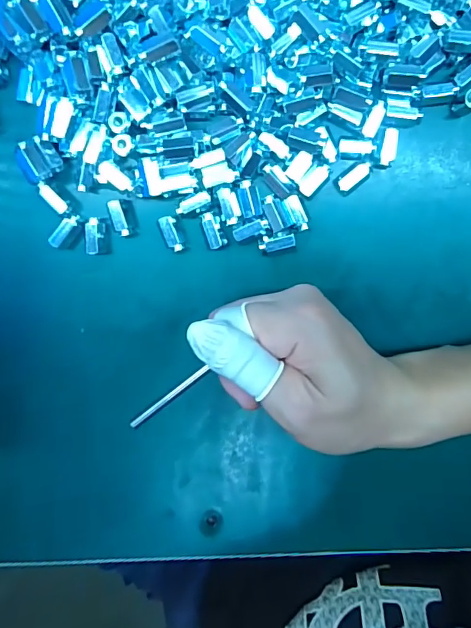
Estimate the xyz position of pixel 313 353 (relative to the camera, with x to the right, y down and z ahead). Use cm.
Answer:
(3.6, 1.5, 20.8)

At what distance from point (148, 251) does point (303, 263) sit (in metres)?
0.09

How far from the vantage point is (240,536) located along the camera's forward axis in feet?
1.03

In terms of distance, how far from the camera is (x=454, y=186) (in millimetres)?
255

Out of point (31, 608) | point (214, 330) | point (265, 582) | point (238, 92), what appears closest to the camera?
point (214, 330)

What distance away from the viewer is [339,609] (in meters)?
0.32

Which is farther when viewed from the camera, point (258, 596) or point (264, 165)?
point (258, 596)

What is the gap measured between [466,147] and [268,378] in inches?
7.06

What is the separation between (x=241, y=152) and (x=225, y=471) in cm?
20.2

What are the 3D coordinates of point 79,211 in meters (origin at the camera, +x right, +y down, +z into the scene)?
(-0.091, -0.065, 0.278)

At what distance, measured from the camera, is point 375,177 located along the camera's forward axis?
0.26 meters

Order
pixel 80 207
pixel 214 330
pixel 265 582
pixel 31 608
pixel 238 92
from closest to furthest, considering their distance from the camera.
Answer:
pixel 214 330
pixel 238 92
pixel 80 207
pixel 265 582
pixel 31 608

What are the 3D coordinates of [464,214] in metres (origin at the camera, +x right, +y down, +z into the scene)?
(0.138, -0.062, 0.257)

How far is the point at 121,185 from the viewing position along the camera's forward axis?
0.823 ft

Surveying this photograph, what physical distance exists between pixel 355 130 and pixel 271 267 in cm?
9.5

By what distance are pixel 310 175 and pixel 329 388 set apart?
121mm

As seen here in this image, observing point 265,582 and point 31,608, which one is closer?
point 265,582

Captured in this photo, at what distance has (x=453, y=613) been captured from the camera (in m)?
0.31

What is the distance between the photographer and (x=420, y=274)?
0.27m

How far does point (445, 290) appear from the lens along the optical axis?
0.877ft

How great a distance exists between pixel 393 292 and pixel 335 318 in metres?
0.07

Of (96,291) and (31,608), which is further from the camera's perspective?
(31,608)

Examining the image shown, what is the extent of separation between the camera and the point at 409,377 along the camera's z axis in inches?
9.16
